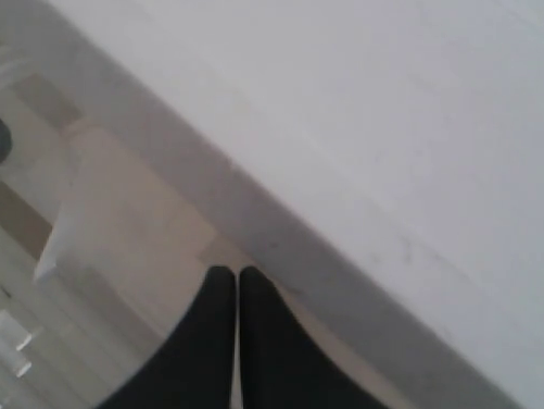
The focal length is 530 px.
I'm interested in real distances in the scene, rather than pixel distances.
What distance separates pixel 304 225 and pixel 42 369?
0.465 ft

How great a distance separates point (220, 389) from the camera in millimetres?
72

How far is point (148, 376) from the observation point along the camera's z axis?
0.247ft

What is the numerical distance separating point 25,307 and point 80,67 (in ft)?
0.353

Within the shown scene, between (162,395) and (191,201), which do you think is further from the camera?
(191,201)

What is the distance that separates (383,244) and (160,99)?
1.91 inches

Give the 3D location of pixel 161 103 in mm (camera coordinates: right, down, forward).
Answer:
(-20, -18, 94)

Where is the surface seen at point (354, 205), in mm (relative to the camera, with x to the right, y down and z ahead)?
(16, 0, 102)

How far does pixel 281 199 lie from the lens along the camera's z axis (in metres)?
0.095

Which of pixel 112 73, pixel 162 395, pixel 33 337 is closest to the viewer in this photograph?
pixel 162 395

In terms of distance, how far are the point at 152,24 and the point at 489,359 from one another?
0.287 feet

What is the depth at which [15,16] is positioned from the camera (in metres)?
0.097

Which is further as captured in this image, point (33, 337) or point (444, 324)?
point (33, 337)

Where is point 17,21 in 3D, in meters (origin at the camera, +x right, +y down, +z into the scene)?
(-0.048, -0.035, 0.098)

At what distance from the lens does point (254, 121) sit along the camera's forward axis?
102 millimetres

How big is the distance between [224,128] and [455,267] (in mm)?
51

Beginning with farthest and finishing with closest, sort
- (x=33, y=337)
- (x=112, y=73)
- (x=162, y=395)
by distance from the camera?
(x=33, y=337) → (x=112, y=73) → (x=162, y=395)

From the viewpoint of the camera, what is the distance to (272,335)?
0.088 meters

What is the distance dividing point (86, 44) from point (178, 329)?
0.174 ft

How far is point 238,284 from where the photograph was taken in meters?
0.111

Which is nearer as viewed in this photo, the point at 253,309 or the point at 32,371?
the point at 253,309

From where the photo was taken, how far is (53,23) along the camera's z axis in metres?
0.095

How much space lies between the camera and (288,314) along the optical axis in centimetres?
9.6
